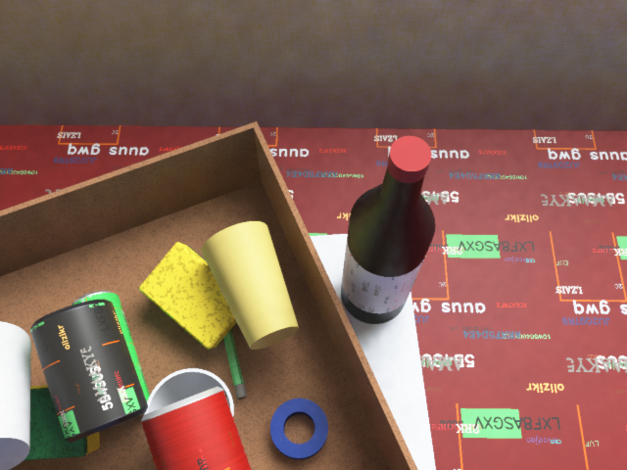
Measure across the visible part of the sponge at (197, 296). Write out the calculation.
Actual size ≈ 10.4 cm
Endpoints: (159, 263), (232, 327)
Size in pixels = √((232 − 159)² + (327 − 263)²) = 97 px
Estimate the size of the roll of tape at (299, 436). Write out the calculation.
Actual size ≈ 5.9 cm
Endpoints: (299, 399), (299, 459)
Size in pixels = 459 − 399 = 60 px
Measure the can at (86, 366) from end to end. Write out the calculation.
Actual size ≈ 10.9 cm
Endpoints: (66, 307), (108, 427)
Size in pixels = √((108 − 66)² + (427 − 307)²) = 127 px
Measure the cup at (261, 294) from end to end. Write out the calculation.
Actual size ≈ 12.4 cm
Endpoints: (228, 227), (284, 339)
Size in pixels = √((284 − 228)² + (339 − 227)²) = 125 px
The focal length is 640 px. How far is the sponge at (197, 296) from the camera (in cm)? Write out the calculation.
Distance = focal length × actual size / size in pixels = 640 × 10.4 / 97 = 68.6 cm
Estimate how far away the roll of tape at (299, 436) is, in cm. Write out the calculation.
Distance = focal length × actual size / size in pixels = 640 × 5.9 / 60 = 62.9 cm
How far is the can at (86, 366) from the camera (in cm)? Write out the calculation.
Distance = focal length × actual size / size in pixels = 640 × 10.9 / 127 = 54.9 cm
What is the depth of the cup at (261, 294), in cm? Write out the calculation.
Distance = focal length × actual size / size in pixels = 640 × 12.4 / 125 = 63.5 cm
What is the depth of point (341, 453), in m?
0.66
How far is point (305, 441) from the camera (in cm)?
66.1
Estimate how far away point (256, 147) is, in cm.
71.8
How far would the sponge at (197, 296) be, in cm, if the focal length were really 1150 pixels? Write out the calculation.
Distance = focal length × actual size / size in pixels = 1150 × 10.4 / 97 = 123.3 cm
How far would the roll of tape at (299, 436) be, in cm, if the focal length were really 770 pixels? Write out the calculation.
Distance = focal length × actual size / size in pixels = 770 × 5.9 / 60 = 75.7 cm
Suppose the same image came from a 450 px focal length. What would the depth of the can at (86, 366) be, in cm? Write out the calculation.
Distance = focal length × actual size / size in pixels = 450 × 10.9 / 127 = 38.6 cm
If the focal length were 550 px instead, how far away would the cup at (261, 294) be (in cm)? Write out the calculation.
Distance = focal length × actual size / size in pixels = 550 × 12.4 / 125 = 54.6 cm
